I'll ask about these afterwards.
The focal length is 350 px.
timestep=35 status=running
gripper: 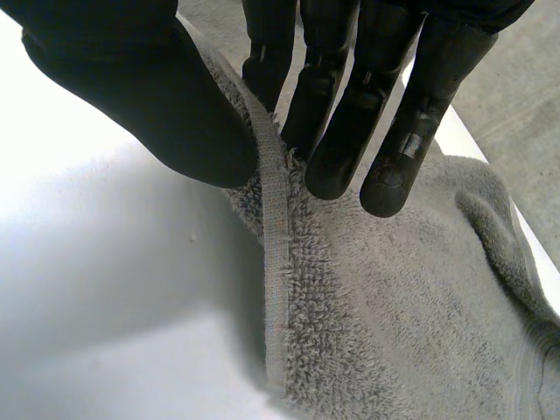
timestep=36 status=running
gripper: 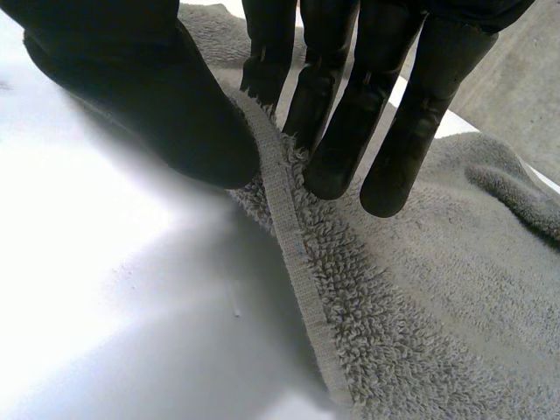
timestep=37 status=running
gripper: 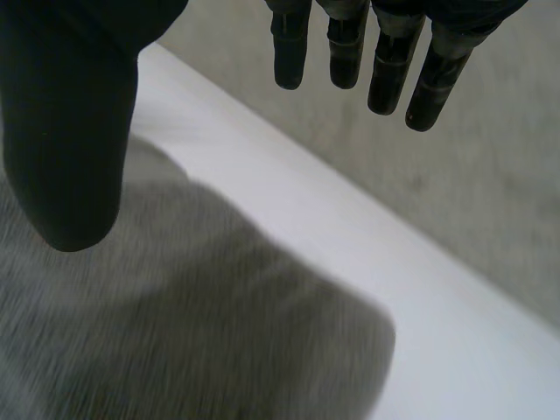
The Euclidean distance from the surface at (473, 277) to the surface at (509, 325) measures 107 millimeters.
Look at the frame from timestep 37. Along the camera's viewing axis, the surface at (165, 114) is 490 millimeters out.
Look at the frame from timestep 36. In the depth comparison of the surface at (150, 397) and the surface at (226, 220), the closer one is the surface at (150, 397).
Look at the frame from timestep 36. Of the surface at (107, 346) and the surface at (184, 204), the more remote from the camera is the surface at (184, 204).
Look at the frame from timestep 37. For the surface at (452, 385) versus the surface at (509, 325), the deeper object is the surface at (509, 325).
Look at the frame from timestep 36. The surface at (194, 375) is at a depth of 124 millimeters.
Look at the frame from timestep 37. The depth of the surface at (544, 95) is 517 millimeters.
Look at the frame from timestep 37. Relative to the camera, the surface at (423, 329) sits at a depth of 350 millimeters.
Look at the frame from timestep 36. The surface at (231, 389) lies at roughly 125 millimeters from the camera.
